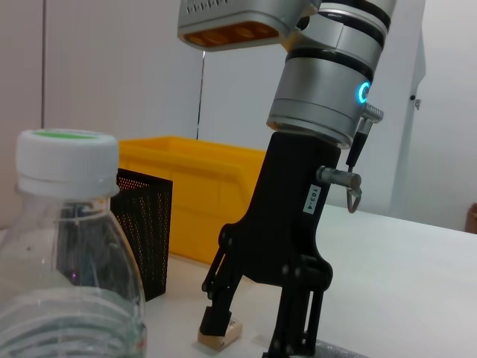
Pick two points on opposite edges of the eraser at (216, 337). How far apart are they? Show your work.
Actual span ≈ 3.4 cm
Edges: (202, 344), (241, 328)
Span in pixels = √((241 - 202)² + (344 - 328)²) = 42 px
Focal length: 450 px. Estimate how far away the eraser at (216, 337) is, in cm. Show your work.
Depth = focal length · actual span / span in pixels = 450 · 3.4 / 42 = 36.4 cm
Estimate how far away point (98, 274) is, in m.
0.152
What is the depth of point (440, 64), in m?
2.349
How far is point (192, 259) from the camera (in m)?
0.525
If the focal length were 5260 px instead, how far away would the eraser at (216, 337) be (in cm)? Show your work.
Depth = focal length · actual span / span in pixels = 5260 · 3.4 / 42 = 425.8 cm
